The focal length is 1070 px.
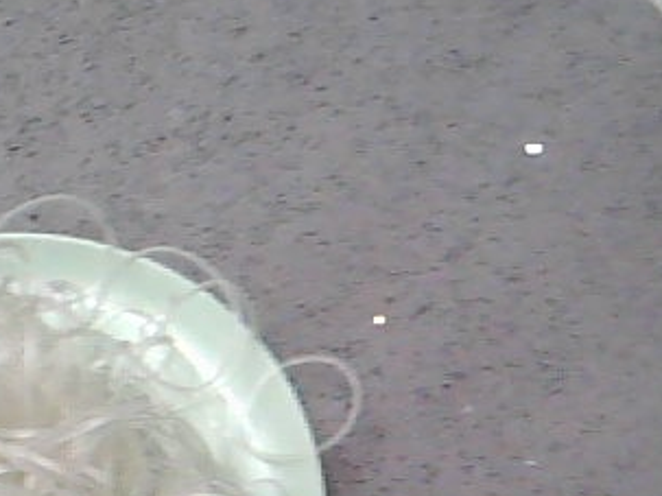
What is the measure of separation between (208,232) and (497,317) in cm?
10.8

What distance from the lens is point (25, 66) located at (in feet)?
1.270

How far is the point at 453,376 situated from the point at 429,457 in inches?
1.24

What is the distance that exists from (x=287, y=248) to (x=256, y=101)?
62 millimetres

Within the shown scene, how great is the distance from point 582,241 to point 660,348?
0.162ft

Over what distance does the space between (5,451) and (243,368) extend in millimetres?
101

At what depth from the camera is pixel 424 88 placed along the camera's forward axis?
1.406ft

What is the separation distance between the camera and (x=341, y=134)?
0.408m

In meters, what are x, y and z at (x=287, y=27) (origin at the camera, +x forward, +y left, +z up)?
(0.425, 0.017, 0.085)

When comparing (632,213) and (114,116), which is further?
(632,213)

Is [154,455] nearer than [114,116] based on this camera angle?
Yes

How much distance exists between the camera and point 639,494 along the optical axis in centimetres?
36.9

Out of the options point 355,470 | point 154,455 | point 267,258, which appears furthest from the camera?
point 267,258

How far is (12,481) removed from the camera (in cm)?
27.0

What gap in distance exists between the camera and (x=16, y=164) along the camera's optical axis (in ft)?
1.208

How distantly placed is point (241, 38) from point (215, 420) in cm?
15.7

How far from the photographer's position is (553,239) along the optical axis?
0.411 meters

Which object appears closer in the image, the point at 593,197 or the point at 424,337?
the point at 424,337

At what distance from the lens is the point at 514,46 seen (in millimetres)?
450

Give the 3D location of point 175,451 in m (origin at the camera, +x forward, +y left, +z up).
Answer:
(0.323, 0.047, -0.062)

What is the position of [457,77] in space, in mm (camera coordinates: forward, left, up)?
(435, -50, 67)

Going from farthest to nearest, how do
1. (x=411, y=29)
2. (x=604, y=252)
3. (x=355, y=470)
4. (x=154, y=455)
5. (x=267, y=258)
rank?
(x=411, y=29), (x=604, y=252), (x=267, y=258), (x=355, y=470), (x=154, y=455)

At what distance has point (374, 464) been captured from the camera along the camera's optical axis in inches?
13.72
